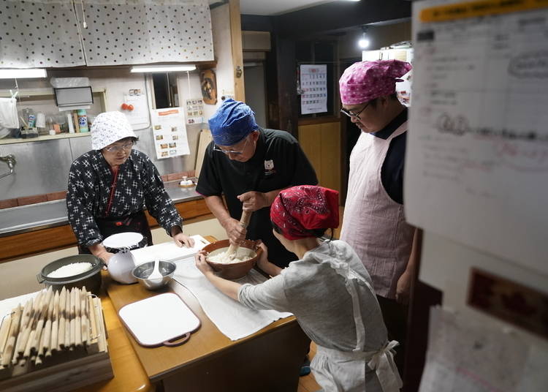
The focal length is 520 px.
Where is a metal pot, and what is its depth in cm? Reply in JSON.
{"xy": [74, 279], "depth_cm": 242.5}
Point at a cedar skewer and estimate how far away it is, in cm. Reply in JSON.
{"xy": [30, 330], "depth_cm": 191.2}
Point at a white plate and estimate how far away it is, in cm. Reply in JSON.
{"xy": [158, 319], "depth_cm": 232.3}
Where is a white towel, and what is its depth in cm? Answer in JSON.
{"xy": [224, 305], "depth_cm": 242.0}
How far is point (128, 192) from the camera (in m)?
3.193
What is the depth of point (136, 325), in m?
2.276
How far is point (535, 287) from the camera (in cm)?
104.5
